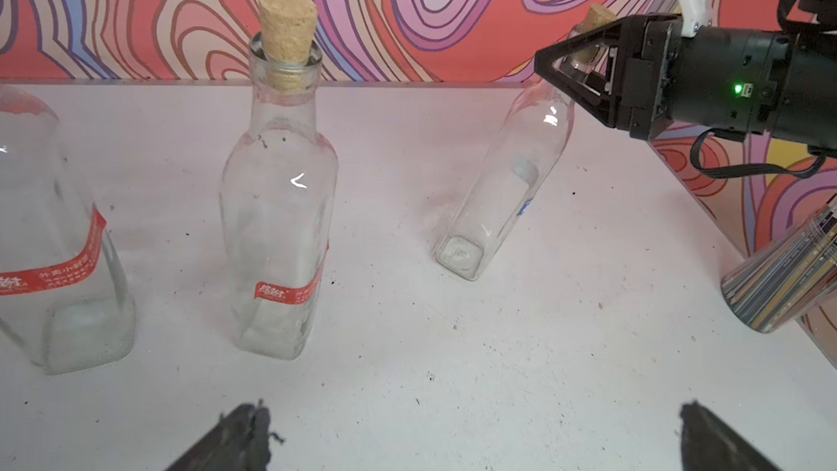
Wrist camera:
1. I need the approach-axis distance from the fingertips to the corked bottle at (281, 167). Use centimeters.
13.0 centimeters
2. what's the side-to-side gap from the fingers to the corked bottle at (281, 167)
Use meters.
Left by 0.091 meters
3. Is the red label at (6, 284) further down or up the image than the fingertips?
Up
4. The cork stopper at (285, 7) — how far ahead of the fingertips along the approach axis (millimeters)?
119 millimeters
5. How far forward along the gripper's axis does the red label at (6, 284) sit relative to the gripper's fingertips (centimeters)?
10.8 centimeters
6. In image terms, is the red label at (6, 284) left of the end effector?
Yes
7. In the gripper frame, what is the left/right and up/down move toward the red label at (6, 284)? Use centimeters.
Left by 23.3 centimeters, down by 4.8 centimeters
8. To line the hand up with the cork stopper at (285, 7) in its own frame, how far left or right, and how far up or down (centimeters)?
Left by 7.2 centimeters, up by 7.3 centimeters
